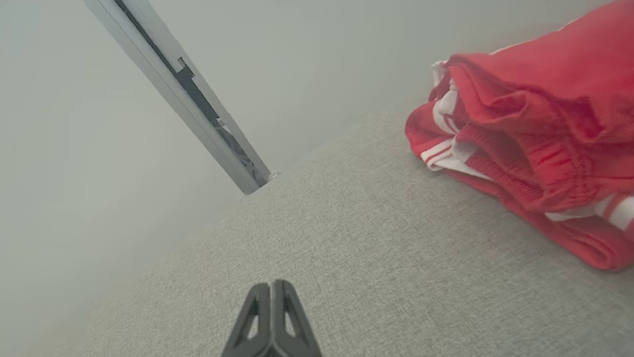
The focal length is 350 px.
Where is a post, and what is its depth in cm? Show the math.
Pixel: (174, 83)
Endpoints: (155, 88), (192, 60)
Size in pixels = √((192 - 155)² + (88 - 60)²) = 46 px
True size ≈ 7.5 cm
Depth = focal length · true size / size in pixels = 350 · 7.5 / 46 = 57.1 cm
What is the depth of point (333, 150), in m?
0.374
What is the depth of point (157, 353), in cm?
29.6
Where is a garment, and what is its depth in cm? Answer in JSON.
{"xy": [581, 120], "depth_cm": 13.8}
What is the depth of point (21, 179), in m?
0.636
